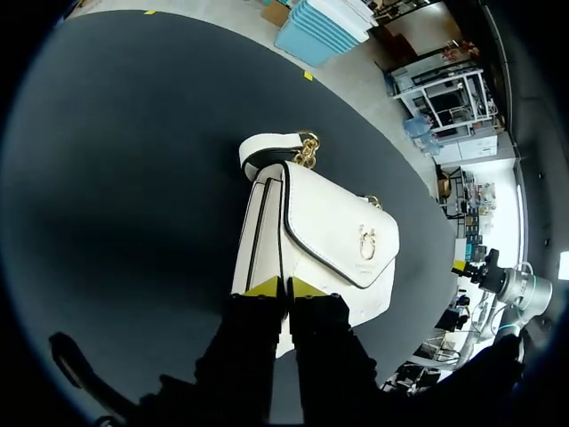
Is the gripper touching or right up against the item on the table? Yes, the gripper's tips are right up against it.
Depth reading at the spot near x=330, y=236? Tell me briefly. About 5.4 in from the camera.
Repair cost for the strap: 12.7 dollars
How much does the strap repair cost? The strap repair costs 12.7 dollars.
Find the distance between the spot near x=330, y=236 and point x=267, y=99. Tell me briefly. Just about 6.5 in.
Give me the range from the camera to point x=267, y=99. Tell me briefly. 7.4 in from the camera.
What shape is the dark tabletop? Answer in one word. Round
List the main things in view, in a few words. White handbag, dark table, gripper, blue bins, robot arm, shelves
